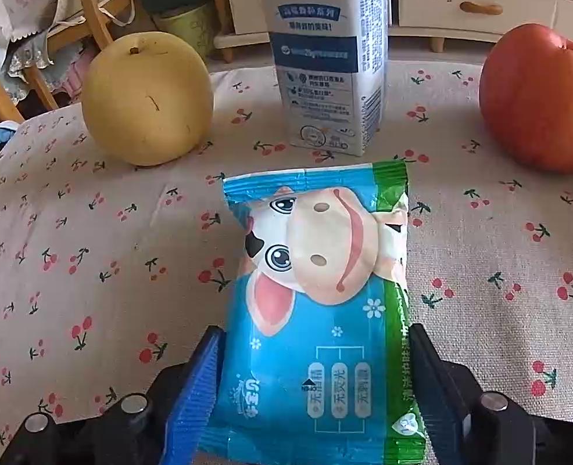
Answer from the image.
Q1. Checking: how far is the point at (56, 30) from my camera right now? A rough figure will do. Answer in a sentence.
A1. The camera depth at the point at (56, 30) is 35 in.

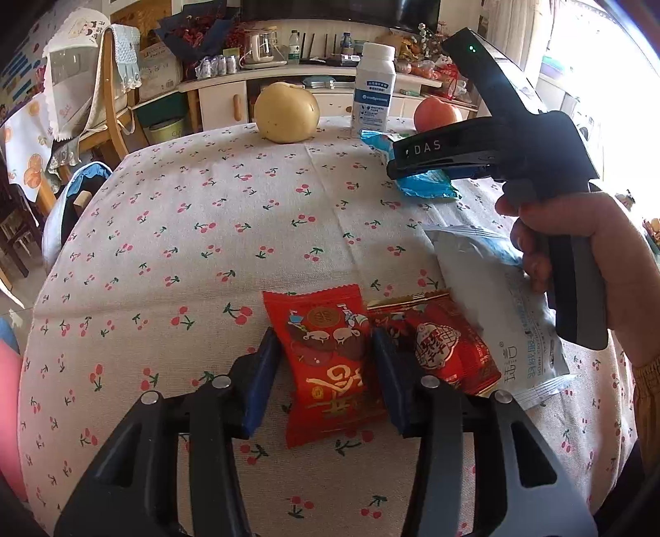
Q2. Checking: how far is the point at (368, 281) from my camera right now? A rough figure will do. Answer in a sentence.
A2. The camera depth at the point at (368, 281) is 6 in.

